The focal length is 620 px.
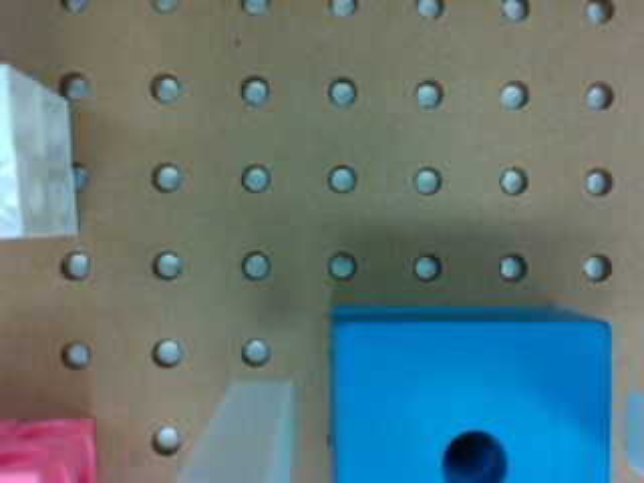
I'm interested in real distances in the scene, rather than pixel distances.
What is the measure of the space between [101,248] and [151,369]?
1.42 inches

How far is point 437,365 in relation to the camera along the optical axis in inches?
5.74

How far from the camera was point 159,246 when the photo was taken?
0.562 feet

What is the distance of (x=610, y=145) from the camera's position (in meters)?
0.18

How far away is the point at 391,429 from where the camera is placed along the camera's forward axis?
14.5 centimetres

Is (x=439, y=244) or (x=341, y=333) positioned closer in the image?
(x=341, y=333)

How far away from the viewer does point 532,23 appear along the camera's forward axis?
0.18 m

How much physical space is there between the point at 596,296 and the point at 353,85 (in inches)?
3.62

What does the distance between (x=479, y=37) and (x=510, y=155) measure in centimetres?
3.4

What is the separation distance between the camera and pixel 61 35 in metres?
0.17

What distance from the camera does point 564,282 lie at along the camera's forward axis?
177 millimetres

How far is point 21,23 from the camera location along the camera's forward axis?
169 millimetres

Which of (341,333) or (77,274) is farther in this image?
(77,274)

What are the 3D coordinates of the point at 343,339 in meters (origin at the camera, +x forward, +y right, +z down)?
(0.144, 0.005, 0.023)

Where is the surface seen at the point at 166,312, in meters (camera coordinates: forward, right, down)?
(0.172, -0.044, 0.020)

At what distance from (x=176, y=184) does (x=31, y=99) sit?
0.140 feet

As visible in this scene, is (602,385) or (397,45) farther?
(397,45)

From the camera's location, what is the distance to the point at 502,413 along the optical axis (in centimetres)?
14.7

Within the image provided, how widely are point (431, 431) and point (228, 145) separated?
0.302 feet

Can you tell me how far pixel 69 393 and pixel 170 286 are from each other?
0.04m

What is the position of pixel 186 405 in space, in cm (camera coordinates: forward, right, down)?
(17.2, -3.8, 4.6)
